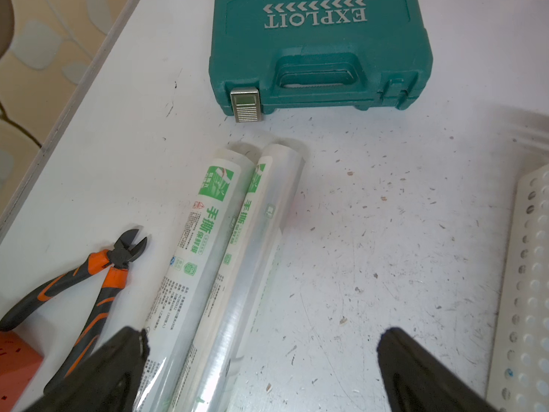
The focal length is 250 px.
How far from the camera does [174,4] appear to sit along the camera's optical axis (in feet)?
1.21

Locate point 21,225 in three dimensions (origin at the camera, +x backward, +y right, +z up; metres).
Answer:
(-0.281, -0.303, -0.022)

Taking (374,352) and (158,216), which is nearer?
(374,352)

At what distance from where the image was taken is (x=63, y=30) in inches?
13.34

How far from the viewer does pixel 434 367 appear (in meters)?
0.08

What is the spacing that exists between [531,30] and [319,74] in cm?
30.9

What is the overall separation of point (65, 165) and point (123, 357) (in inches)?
12.66

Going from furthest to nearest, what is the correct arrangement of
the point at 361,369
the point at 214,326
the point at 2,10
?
1. the point at 2,10
2. the point at 361,369
3. the point at 214,326

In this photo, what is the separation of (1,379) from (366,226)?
368 millimetres

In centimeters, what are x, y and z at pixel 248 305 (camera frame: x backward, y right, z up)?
(-22.4, -2.4, -8.3)

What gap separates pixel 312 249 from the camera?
27.4cm

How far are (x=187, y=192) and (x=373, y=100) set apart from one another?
23.8 cm

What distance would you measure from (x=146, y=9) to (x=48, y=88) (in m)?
0.18

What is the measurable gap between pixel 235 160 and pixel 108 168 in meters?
0.18

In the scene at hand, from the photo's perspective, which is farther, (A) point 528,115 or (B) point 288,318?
(A) point 528,115

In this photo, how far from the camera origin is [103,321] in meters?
0.24

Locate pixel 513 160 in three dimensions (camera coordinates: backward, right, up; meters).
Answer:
(-0.299, 0.274, 0.050)

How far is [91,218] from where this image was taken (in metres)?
0.28

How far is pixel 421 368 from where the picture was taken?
0.08m

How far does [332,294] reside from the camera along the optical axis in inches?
10.35

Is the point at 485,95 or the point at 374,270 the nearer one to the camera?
the point at 374,270

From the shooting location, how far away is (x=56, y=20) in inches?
12.84

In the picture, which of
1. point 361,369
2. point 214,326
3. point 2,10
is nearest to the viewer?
point 214,326
